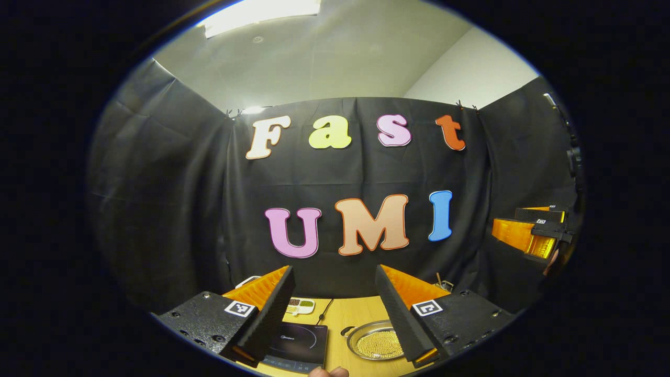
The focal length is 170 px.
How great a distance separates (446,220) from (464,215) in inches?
5.07

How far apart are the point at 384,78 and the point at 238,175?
2189 mm

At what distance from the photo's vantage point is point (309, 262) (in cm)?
76.3

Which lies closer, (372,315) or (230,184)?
(372,315)

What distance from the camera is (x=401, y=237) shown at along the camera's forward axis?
0.739 metres

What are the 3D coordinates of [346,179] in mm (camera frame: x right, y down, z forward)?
(55, -63, 811)

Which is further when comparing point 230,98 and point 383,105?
point 230,98

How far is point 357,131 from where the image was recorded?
34.39 inches

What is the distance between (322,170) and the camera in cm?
83.7

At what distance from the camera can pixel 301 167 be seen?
856 mm

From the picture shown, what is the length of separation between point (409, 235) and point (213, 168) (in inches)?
46.25

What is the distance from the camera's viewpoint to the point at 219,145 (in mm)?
882

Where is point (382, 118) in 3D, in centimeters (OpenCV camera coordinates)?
(28.5, -49.9, 89.2)

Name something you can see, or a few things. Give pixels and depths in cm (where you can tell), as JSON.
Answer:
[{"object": "small white dish", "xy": [300, 306], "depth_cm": 63.8}, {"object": "small loop handle", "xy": [346, 330]}, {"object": "pot", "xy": [374, 343]}, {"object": "dark cable", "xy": [322, 314]}, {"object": "black induction cooktop", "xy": [296, 343]}, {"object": "wooden table", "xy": [356, 309], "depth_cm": 61.9}]

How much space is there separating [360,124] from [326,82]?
1.562m

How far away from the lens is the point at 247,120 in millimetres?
1034

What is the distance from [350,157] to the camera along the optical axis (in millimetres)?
833

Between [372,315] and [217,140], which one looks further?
[217,140]
